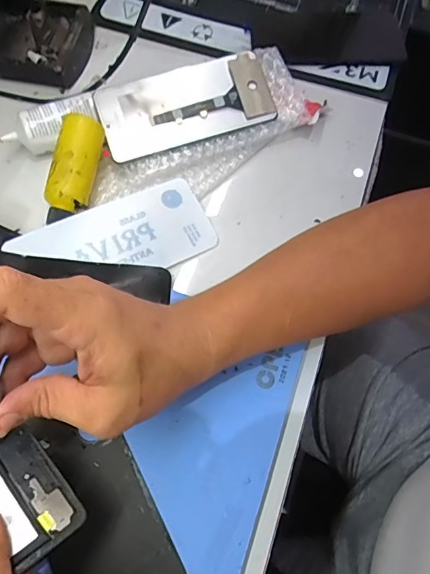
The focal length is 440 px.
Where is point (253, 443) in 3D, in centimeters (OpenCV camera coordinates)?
(2.8, 11.3, 31.5)

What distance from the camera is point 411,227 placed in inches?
12.67

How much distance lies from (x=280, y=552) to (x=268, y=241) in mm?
364

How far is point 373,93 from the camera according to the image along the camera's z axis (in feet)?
1.544

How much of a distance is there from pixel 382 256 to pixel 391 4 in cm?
40.5

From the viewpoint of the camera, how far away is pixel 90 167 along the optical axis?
0.389 m

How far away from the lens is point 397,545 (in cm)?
35.9

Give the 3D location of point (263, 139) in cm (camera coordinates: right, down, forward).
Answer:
(4.6, -13.9, 42.5)

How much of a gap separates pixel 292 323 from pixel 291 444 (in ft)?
0.330

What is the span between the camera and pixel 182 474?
30.4cm

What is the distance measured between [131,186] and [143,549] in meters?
0.292

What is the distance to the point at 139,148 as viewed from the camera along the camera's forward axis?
0.412 meters

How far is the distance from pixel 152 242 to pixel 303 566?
390 millimetres

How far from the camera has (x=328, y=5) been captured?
52.5cm

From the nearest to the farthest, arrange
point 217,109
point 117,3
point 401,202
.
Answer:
point 401,202 → point 217,109 → point 117,3

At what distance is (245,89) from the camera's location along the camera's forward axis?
0.424 meters

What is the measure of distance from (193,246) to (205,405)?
0.137 metres

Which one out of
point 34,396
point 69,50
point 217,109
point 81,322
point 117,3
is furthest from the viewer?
point 117,3

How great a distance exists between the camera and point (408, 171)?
895 mm

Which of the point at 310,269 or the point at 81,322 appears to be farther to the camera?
the point at 310,269

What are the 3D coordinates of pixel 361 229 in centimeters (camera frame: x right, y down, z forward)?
(10.6, -4.1, 31.9)

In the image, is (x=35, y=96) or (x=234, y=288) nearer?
(x=234, y=288)
